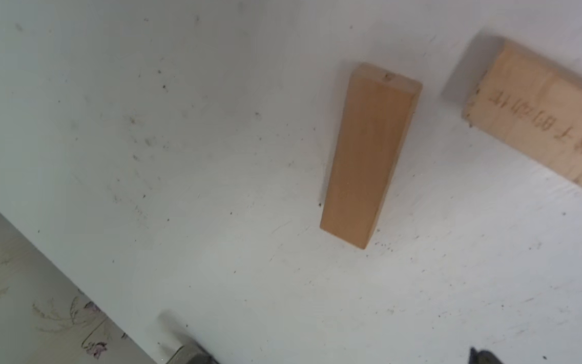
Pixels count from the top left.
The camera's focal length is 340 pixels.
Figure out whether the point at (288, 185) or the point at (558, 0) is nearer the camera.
the point at (558, 0)
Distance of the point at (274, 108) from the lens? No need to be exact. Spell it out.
six inches
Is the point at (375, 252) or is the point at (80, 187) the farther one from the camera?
the point at (80, 187)
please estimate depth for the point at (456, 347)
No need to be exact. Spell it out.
seven inches
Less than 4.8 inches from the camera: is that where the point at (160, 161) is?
nope
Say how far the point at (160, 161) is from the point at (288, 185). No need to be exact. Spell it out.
four inches
